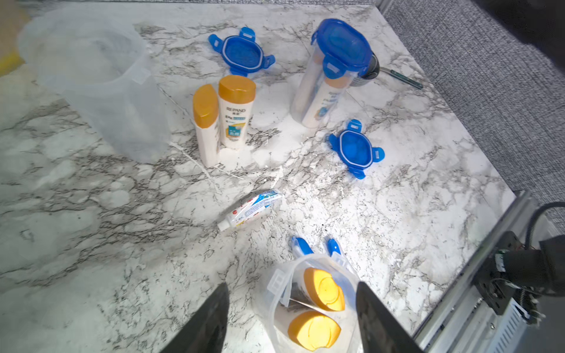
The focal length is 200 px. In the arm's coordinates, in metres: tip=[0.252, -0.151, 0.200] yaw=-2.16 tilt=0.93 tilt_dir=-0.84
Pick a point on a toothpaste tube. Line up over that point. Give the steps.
Toothpaste tube: at (250, 210)
Spot straight below the gripper: (243, 280)
Gap right in the image ≈ 0.001 m
Gap up in the image ≈ 0.083 m
Image right, in the arm's axes = (cos(yaw), sin(yaw)) = (cos(-2.16), sin(-2.16)) = (-0.556, -0.831)
Image up, in the arm's axes = (-sin(yaw), cos(yaw)) = (0.831, -0.556)
Move = gap right × image right + gap up × image up = 0.001 × (-0.556, -0.831) + 0.083 × (0.831, -0.556) = (0.068, -0.047) m
Target = tip + move = (0.252, -0.151) + (0.068, -0.047) = (0.320, -0.198) m
Distance to move = √(0.068² + (-0.047)²) = 0.083 m
Lined up to begin with (within 0.02 m)? 0.083 ≥ 0.02, so no
